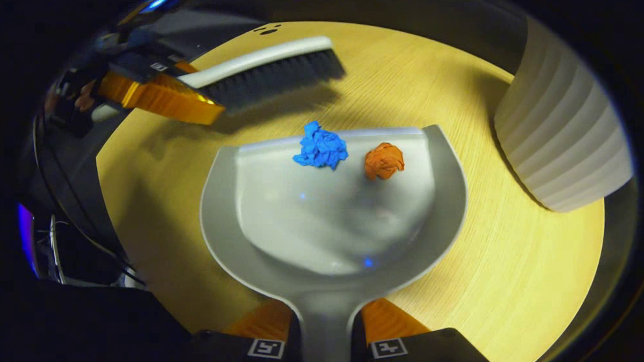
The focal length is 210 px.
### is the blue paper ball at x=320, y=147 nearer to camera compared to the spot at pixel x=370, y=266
no

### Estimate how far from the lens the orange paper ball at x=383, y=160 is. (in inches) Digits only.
6.3

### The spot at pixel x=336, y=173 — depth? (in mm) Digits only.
174

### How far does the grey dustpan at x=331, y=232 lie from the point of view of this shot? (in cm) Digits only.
15.6

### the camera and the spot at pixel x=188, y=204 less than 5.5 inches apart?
no

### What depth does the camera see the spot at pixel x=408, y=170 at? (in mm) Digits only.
165

